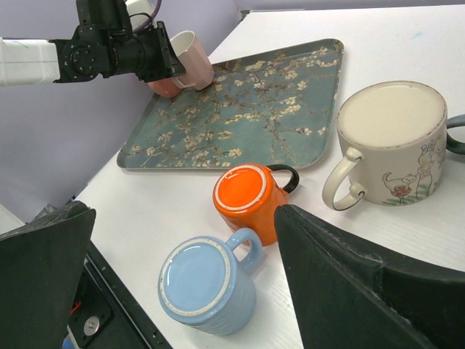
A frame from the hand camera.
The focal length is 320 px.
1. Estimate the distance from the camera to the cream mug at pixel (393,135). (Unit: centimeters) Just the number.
31.4
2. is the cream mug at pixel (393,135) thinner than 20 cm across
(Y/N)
Y
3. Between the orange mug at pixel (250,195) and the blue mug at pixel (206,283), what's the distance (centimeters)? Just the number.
11.7
